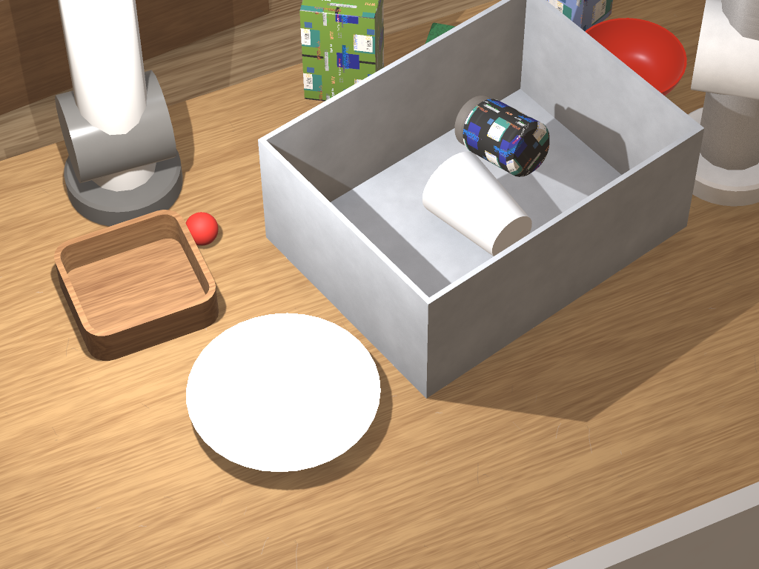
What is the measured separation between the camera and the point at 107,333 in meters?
2.15

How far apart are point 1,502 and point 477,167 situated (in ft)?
2.17

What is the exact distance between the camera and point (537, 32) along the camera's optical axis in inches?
92.05

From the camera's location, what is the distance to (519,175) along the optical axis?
2227mm

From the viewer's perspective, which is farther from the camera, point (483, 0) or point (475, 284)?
point (483, 0)

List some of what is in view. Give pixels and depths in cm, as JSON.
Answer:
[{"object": "tray", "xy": [136, 284], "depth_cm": 224.6}, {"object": "jar", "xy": [502, 135], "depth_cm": 220.4}]

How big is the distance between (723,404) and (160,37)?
157.9 centimetres

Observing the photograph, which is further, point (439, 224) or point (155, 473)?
point (439, 224)

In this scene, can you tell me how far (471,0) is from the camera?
3530mm

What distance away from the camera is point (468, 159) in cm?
225.4

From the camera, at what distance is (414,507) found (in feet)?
6.75

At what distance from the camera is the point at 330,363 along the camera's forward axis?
7.114 ft

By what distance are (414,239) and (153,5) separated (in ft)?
3.83

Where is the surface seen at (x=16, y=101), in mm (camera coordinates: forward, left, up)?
(3336, 626, 315)

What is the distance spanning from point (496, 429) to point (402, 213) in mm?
327

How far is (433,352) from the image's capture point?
2089 millimetres

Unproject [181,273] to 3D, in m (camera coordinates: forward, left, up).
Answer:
(2.256, 0.230, 0.013)

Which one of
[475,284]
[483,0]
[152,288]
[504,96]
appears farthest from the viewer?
[483,0]
